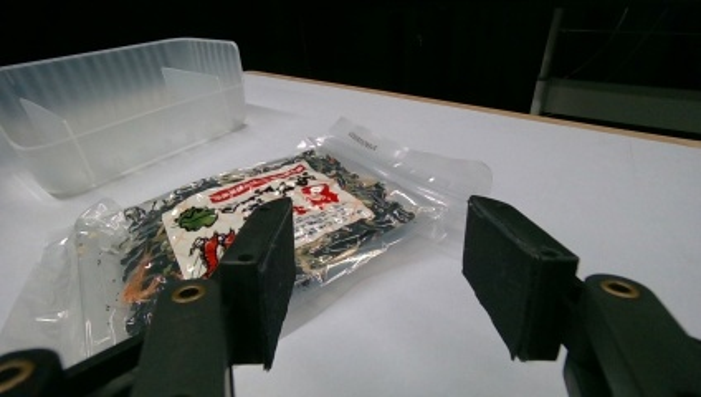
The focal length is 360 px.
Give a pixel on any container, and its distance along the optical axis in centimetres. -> (x=114, y=106), 42.7 centimetres
